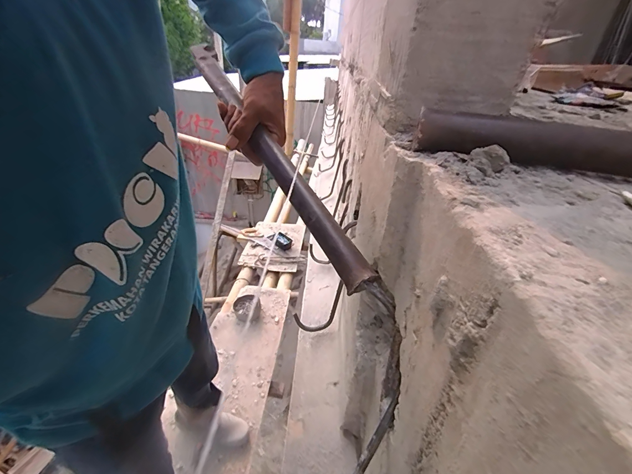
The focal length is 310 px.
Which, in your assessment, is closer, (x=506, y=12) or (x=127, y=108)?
(x=127, y=108)

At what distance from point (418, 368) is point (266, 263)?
1.775m

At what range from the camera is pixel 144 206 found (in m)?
0.248

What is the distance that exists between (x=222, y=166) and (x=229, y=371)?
1.088 metres

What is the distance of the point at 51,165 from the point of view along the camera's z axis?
0.170m

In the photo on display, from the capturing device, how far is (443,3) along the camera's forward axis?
23.5cm

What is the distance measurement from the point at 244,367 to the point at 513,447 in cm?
136.6

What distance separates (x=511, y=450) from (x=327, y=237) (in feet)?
0.772

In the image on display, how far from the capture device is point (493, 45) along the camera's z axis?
0.825 feet

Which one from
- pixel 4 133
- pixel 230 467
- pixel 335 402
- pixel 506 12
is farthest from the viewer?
pixel 230 467

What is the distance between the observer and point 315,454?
417 mm

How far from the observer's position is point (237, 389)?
4.094 ft

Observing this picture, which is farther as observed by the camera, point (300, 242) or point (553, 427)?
point (300, 242)

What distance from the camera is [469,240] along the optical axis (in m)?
0.143

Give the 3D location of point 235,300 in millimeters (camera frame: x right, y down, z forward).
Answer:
(-427, 336, 1638)

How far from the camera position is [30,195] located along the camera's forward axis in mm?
168

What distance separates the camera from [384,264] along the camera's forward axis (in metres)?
0.275

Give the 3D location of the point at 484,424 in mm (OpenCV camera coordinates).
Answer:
(65, 73, 120)

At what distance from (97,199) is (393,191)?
0.208 m

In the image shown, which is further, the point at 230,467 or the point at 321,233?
the point at 230,467

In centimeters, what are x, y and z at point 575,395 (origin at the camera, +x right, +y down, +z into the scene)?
(6.7, 4.1, 8.0)

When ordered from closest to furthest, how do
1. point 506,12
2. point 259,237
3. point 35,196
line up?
point 35,196
point 506,12
point 259,237

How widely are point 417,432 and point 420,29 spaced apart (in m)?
0.290
